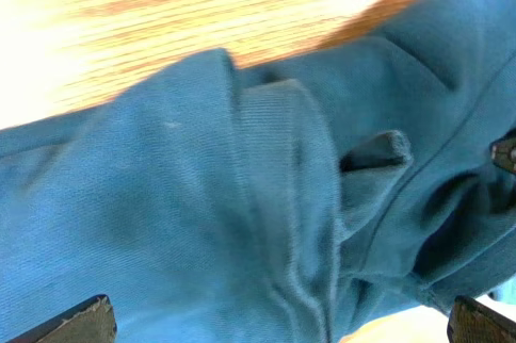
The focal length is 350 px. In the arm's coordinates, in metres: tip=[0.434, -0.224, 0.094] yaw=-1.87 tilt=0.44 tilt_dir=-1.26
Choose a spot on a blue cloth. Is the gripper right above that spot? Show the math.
Blue cloth: at (244, 221)
Spot straight below the gripper: (213, 214)
Gap right in the picture ≈ 0.004 m
Gap up in the picture ≈ 0.011 m (as if seen from straight overhead; perspective puts the point's pixel below the landing spot)
Picture right, in the arm's axes = (cos(yaw), sin(yaw)) = (cos(-1.87), sin(-1.87)) = (-0.295, -0.956)
Picture up, in the arm's axes = (-sin(yaw), cos(yaw)) = (0.956, -0.295)
Move = gap right × picture right + gap up × picture up = 0.004 × (-0.295, -0.956) + 0.011 × (0.956, -0.295) = (0.009, -0.007) m
New position = tip + move = (0.434, -0.224) + (0.009, -0.007) = (0.443, -0.231) m
Length of the move = √(0.009² + (-0.007)²) = 0.011 m
Lined up (within 0.02 m)? 0.011 < 0.02, so yes
